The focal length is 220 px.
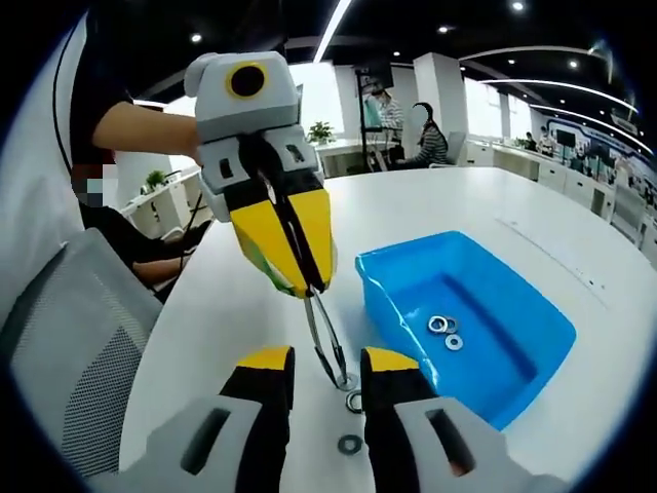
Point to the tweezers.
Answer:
(326, 344)

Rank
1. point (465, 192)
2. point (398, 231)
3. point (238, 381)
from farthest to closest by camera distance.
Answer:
point (465, 192), point (398, 231), point (238, 381)

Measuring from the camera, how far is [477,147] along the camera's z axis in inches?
91.51

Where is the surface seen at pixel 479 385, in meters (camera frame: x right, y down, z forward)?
(0.110, 0.099, 0.107)

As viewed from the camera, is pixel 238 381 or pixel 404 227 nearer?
pixel 238 381

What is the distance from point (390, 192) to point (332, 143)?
256.0cm

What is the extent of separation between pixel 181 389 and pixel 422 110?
2.231m

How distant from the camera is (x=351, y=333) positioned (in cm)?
17.8

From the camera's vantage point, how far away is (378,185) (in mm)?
556

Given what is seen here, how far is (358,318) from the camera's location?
0.191 metres

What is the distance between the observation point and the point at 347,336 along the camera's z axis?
0.575 ft

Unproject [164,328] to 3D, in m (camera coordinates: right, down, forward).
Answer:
(-0.197, 0.091, 0.190)

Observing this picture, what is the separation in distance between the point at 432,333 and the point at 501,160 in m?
3.160

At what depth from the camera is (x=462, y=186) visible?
50.3 cm

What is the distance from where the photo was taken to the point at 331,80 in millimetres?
3354

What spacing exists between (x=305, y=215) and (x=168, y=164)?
5298mm

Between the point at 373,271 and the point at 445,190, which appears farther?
the point at 445,190

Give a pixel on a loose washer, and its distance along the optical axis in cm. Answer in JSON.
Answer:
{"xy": [352, 396], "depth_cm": 12.6}

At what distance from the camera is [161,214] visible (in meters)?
2.538
